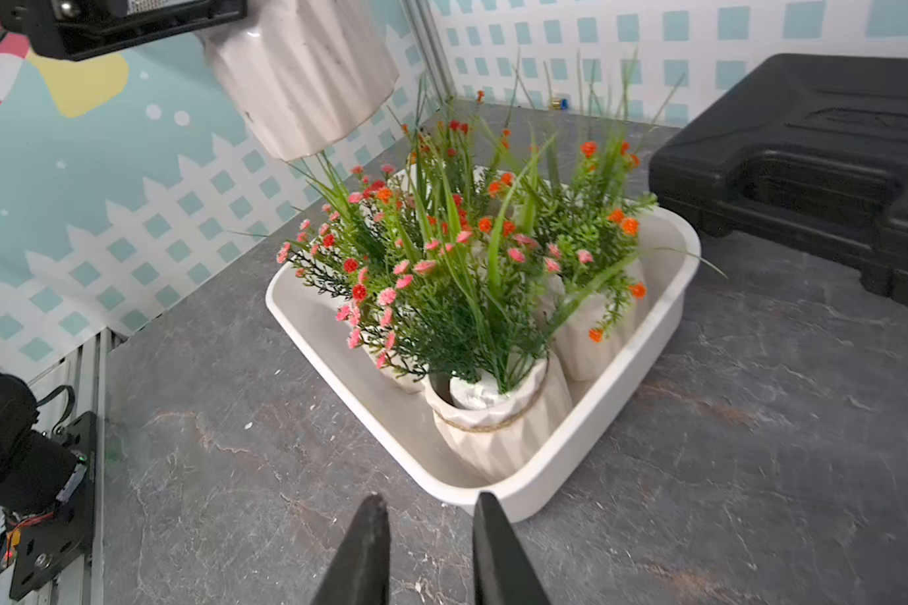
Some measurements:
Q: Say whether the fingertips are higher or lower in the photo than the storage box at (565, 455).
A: Lower
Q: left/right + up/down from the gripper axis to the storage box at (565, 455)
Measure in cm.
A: right by 7.2, then down by 10.4
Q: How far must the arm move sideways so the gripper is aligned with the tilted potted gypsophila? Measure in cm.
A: left by 6.3
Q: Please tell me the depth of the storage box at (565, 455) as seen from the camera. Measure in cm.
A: 24.7
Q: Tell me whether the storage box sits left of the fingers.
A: No
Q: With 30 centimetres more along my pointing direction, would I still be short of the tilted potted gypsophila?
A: No
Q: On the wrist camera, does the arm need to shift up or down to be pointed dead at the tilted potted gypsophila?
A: up
